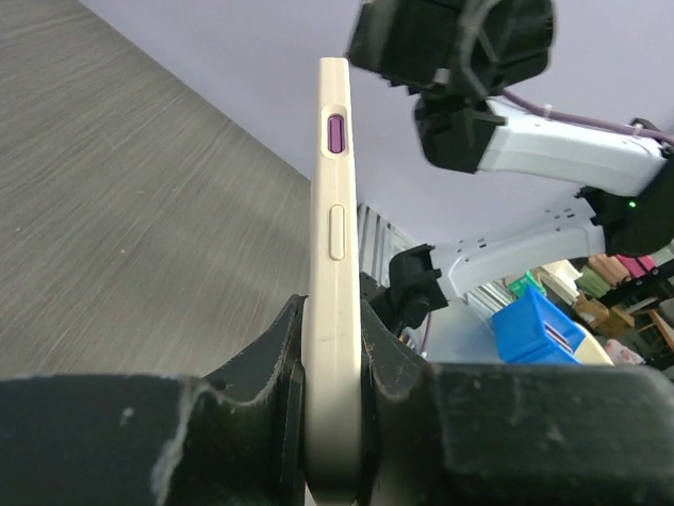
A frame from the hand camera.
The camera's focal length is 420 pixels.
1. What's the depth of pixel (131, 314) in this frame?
15.8 in
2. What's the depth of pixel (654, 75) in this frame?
25.0 in
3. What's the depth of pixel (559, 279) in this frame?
53.2 in
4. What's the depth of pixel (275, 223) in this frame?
25.0 in
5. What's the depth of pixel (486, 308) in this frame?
37.7 in
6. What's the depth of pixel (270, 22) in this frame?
26.1 in
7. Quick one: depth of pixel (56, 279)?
14.8 in
